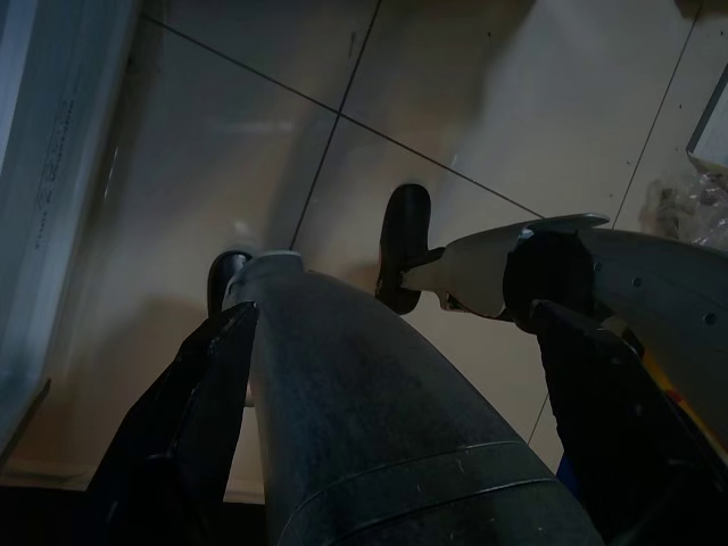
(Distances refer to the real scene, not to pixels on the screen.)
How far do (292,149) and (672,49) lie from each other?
0.736 metres

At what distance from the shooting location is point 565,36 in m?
0.728

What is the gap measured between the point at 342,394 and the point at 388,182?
0.546 metres

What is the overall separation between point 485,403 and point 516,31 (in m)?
0.709

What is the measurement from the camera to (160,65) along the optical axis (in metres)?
0.518

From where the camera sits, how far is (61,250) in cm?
47.0

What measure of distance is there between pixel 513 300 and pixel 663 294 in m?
0.119

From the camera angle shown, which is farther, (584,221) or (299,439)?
(584,221)

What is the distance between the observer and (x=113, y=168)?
515 millimetres

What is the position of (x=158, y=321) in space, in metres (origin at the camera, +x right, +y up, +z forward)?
(-0.265, -0.064, 0.577)

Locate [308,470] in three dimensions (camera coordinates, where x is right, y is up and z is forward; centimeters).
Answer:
(-1.5, -4.9, 11.3)

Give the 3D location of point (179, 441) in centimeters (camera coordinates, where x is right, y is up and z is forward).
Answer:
(-2.8, -2.6, 6.9)

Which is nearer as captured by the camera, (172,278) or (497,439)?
(497,439)

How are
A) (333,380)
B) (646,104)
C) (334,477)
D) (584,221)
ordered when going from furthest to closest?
(646,104)
(584,221)
(333,380)
(334,477)

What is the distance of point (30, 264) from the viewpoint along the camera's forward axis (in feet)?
1.353

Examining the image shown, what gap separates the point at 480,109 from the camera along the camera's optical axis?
0.689m

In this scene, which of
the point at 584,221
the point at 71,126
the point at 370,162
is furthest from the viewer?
the point at 370,162

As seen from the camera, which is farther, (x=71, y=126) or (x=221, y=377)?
(x=71, y=126)

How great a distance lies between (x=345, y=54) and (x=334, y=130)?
0.321 ft

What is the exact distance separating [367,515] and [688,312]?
0.219 meters

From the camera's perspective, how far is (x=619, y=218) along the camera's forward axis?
0.805m

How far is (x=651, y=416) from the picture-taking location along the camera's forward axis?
2.87 inches

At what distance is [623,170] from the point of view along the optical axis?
2.707ft
